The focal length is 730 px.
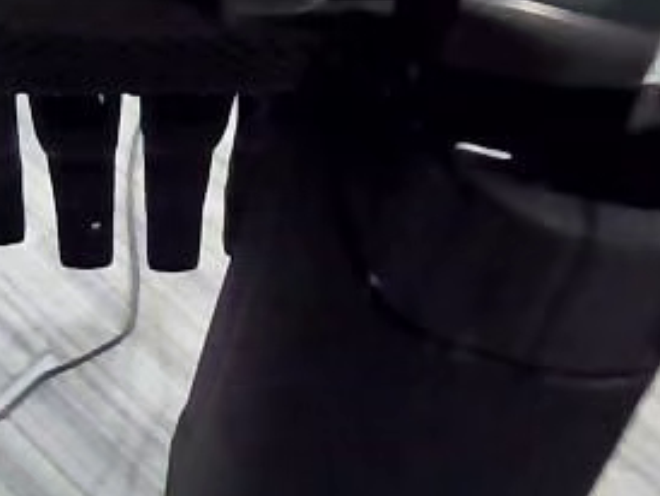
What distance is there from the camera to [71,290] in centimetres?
65.5

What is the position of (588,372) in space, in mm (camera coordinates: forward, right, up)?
(61, 20, -10)

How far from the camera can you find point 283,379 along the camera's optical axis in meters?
0.067

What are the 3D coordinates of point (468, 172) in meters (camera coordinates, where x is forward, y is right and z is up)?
(0.058, 0.010, 0.005)

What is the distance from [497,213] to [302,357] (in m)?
0.021

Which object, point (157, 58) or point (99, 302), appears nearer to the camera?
point (157, 58)

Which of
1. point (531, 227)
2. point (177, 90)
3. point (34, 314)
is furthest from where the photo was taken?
point (34, 314)

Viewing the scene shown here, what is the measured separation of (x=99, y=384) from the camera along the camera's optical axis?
24.21 inches

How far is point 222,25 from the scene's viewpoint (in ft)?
0.199

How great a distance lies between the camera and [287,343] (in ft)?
0.217

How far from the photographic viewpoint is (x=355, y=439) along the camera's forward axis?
6.4cm

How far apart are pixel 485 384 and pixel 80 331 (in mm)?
627

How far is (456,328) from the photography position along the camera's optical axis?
5.9 centimetres

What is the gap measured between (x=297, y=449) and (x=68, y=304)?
62.7 centimetres

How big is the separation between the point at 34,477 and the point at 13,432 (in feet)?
0.142

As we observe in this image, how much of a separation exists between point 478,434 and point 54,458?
579 mm

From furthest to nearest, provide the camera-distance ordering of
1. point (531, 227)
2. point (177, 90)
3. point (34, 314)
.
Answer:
1. point (34, 314)
2. point (177, 90)
3. point (531, 227)

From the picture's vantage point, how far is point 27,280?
64.2cm

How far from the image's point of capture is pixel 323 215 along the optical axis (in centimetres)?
6.4

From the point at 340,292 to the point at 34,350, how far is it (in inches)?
24.02

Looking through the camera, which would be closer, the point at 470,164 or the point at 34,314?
the point at 470,164

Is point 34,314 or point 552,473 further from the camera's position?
point 34,314

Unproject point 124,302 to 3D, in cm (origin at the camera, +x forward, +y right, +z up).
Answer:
(67.0, -19.5, -5.1)
